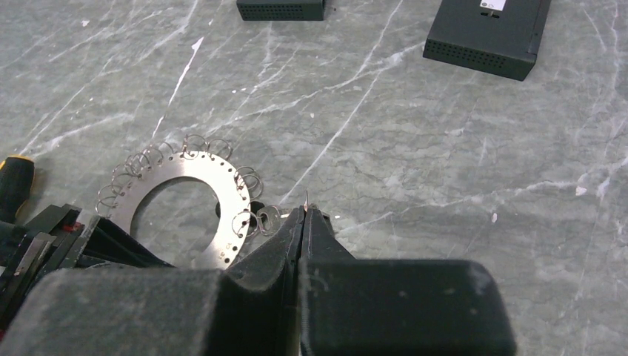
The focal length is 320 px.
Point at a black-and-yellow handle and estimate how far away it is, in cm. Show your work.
Location: (16, 166)
Edge pixels: (17, 156), (17, 213)
Apparent size = 213 − 156 = 57 px
Physical size ≈ 5.7 cm
Distance = focal length × physical size ÷ apparent size = 320 × 5.7 ÷ 57 = 32.0 cm
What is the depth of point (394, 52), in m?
0.34
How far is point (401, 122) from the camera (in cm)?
30.8
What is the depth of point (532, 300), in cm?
23.6
